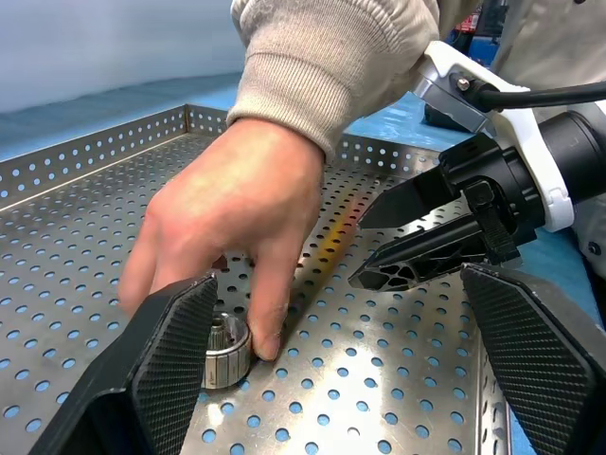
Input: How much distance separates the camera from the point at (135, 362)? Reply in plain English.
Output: Measured from the camera, the point at (135, 362) is 6.4 cm away.
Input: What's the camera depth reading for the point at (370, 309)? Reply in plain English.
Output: From the look of it, the point at (370, 309) is 23.6 cm from the camera.
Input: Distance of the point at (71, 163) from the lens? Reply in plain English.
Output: The point at (71, 163) sits 36.3 cm from the camera.
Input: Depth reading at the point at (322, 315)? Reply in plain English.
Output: The depth at the point at (322, 315) is 22.9 cm.
